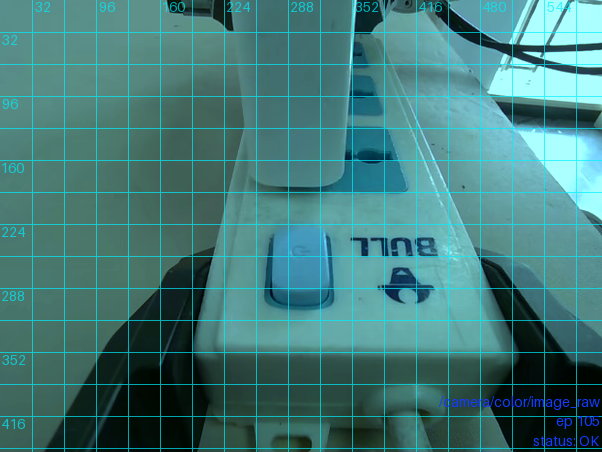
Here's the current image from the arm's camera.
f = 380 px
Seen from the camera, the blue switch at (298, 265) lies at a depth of 7.3 cm.
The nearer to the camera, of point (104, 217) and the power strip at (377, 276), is the power strip at (377, 276).
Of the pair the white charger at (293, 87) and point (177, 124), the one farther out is point (177, 124).
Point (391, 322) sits 6.8 cm from the camera.
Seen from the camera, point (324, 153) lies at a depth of 8.7 cm.
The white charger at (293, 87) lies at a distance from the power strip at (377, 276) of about 4.1 cm.
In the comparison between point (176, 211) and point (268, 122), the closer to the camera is point (268, 122).
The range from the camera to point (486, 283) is 7.5 cm.
